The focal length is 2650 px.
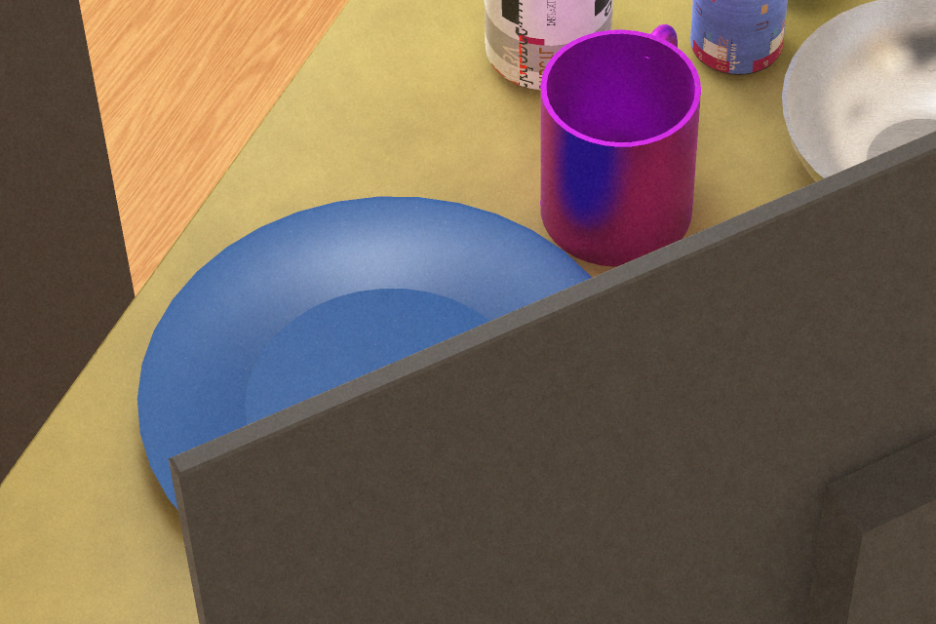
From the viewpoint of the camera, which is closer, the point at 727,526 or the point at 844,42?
the point at 727,526

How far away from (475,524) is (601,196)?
1.666 ft

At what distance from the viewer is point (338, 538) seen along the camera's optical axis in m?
0.862

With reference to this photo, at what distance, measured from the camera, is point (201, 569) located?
836mm

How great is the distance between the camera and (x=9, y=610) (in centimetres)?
129.8

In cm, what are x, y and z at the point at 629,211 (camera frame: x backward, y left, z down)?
(-139.0, -8.5, -5.3)

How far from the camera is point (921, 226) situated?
89.9cm

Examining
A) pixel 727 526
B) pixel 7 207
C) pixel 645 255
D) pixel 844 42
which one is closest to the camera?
pixel 645 255

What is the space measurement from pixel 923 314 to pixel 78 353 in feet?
4.429

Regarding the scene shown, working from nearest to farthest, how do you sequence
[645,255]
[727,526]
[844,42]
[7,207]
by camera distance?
[645,255], [727,526], [844,42], [7,207]

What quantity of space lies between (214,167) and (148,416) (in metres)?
1.320

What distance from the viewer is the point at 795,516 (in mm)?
1005

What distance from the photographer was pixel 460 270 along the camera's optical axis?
1.414 meters

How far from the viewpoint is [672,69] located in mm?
1403

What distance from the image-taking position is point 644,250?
141.8cm

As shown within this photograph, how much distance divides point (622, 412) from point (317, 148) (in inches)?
24.40

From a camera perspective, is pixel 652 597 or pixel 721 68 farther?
pixel 721 68

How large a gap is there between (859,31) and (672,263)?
669 millimetres

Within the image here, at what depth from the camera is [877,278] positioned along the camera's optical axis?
2.982 ft

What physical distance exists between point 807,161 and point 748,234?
560 mm

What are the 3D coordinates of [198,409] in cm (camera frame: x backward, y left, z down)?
(-135.8, 13.8, 5.0)

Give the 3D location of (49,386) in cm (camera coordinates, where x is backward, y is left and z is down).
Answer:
(-217.2, 34.3, 6.1)
